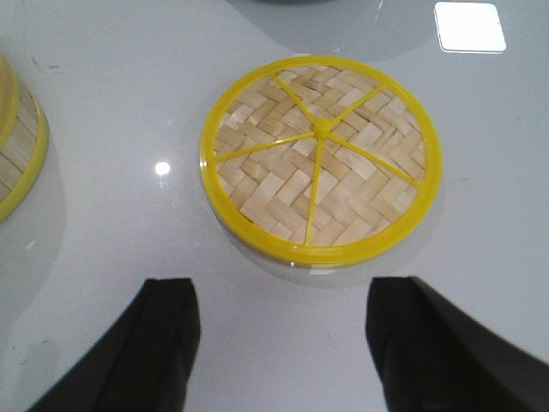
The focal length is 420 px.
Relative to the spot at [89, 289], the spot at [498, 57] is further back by 4.7 inches.
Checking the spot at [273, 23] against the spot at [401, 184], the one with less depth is the spot at [401, 184].
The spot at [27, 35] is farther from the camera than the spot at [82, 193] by 3.3 inches.
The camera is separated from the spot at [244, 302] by 13.5 inches.
